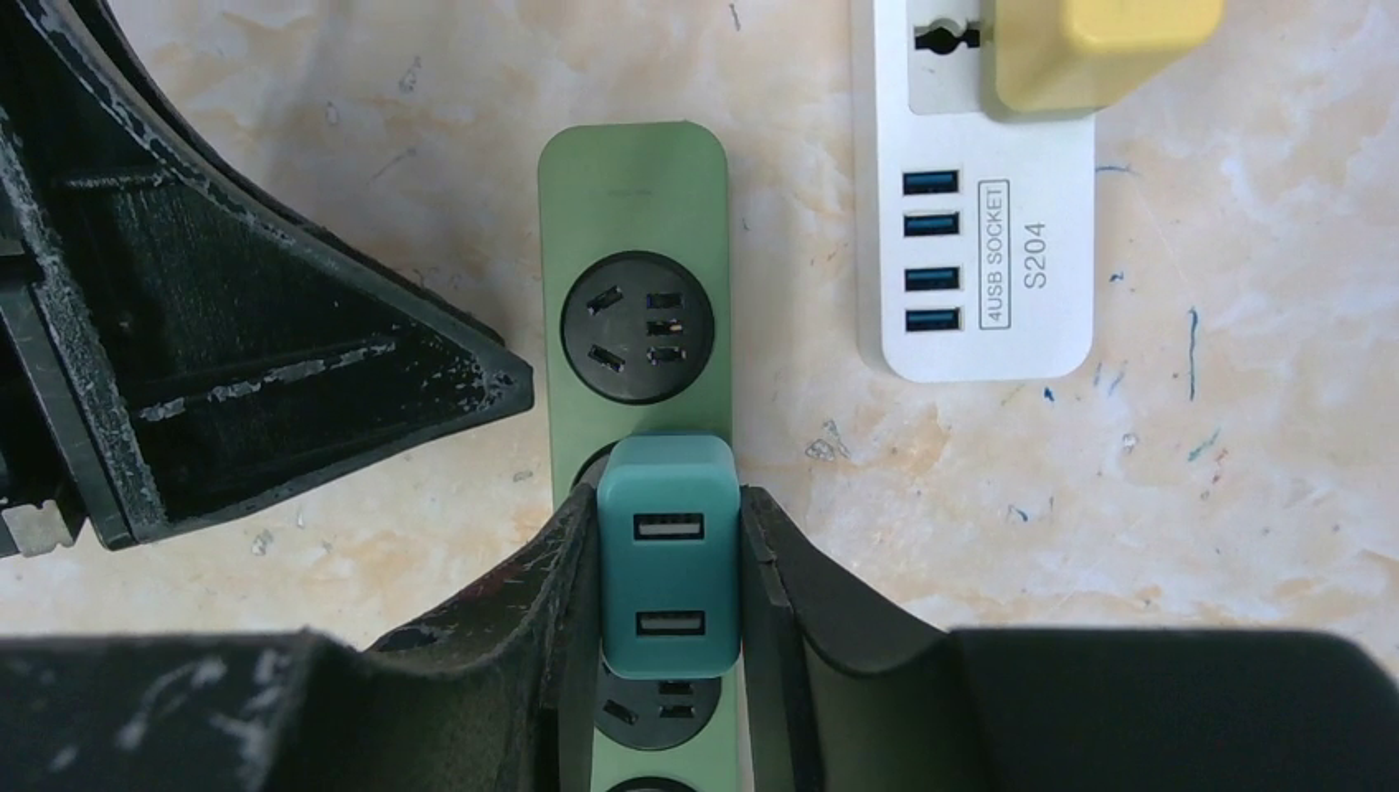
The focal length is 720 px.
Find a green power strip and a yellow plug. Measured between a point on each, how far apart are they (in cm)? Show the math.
Green power strip: at (634, 177), depth ≈ 16.8 cm
Yellow plug: at (1081, 48), depth ≈ 11.6 cm
Difference in the image plane ≈ 7.8 cm
Depth difference = 16.8 - 11.6 = 5.2 cm
Total distance = sqrt(difference in the image plane^2 + depth difference^2) = sqrt(7.8^2 + 5.2^2) = 9.4 cm
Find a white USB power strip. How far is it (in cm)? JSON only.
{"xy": [974, 177], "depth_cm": 16.0}
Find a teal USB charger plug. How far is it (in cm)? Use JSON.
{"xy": [667, 487], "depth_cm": 12.6}
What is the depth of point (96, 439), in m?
0.12
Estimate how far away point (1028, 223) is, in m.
0.16
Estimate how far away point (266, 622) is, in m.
0.22
